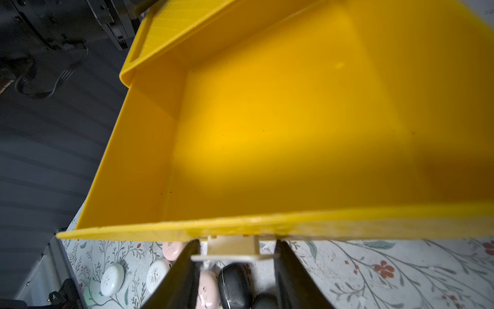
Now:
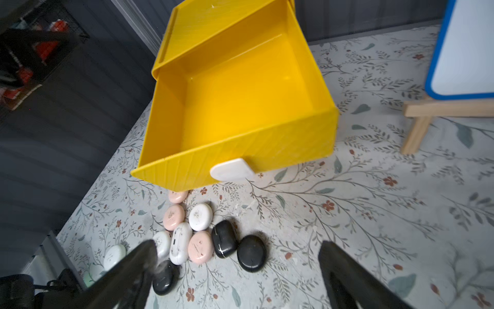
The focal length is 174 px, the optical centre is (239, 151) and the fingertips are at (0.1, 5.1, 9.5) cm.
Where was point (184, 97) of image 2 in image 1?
[178, 104]
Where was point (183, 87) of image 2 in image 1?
[176, 90]
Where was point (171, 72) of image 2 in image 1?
[157, 69]
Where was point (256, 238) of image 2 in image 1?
[277, 302]
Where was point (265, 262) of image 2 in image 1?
out of view
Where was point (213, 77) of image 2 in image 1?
[223, 71]
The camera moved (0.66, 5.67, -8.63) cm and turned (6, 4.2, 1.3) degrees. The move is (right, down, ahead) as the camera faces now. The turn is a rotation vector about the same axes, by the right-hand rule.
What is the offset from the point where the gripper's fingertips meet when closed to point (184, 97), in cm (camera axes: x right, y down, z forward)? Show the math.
Match in image 1: (178, 104)
Lens distortion: small
Corrected for the turn = (178, 104) rotated by (-6, -4.2, -1.3) degrees = (164, 124)
Shift in y = 124 - 97 = 27 px
Pixels from centre = 124 - 151 = -27 px
Depth = (focal length * move down - pixels from centre * move ahead) / shift = (174 * 5.67 - (-27) * (-8.63)) / 27 = (986.58 - 233.01) / 27 = 753.57 / 27 = 27.9 cm
Right of the camera: about -8.8 cm
Down from the camera: about -8.1 cm
Offset = (right, down, depth) - fingertips = (-8.8, -8.1, 27.9) - (0.1, 5.1, 9.5) = (-8.9, -13.2, 18.4) cm
Between the fingers? no
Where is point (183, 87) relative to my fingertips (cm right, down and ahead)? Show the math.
Match in image 1: (176, 90)
Lens distortion: small, but non-square pixels can throw off triangulation
Depth: about 29.0 cm
Right of the camera: about -9.3 cm
Down from the camera: about -9.8 cm
Offset = (right, down, depth) - fingertips = (-9.3, -9.8, 29.0) - (0.1, 5.1, 9.5) = (-9.4, -14.9, 19.5) cm
Between the fingers? no
